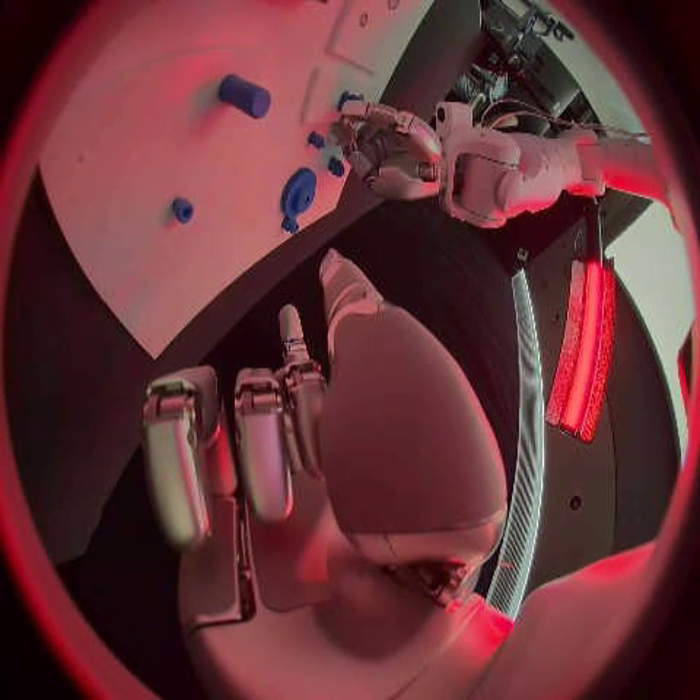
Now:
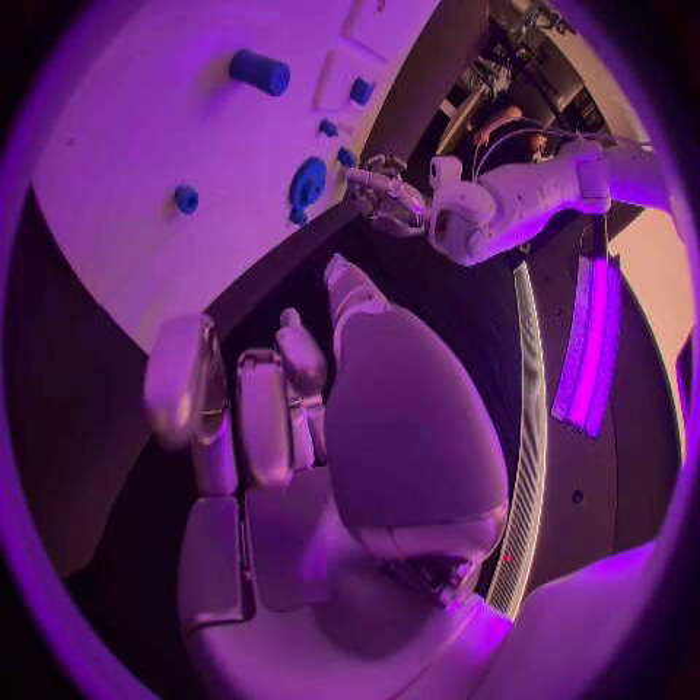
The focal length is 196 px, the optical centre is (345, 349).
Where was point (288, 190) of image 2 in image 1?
[279, 200]
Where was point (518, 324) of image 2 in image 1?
[515, 329]
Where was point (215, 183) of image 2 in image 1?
[209, 195]
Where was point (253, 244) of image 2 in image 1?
[246, 250]
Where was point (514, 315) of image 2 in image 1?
[511, 321]
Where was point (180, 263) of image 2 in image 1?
[178, 267]
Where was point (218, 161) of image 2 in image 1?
[212, 175]
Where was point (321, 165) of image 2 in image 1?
[311, 176]
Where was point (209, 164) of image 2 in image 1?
[204, 178]
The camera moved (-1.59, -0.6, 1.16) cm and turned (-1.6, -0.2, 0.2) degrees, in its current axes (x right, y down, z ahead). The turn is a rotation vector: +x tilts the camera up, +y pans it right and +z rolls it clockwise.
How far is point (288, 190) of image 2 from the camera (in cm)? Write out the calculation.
Match in image 1: (279, 200)
Lens distortion: too large to triangulate
Depth by eye ≈ 20.6 cm
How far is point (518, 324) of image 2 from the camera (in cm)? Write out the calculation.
Match in image 1: (515, 329)
Lens distortion: too large to triangulate
Depth by eye ≈ 143.5 cm
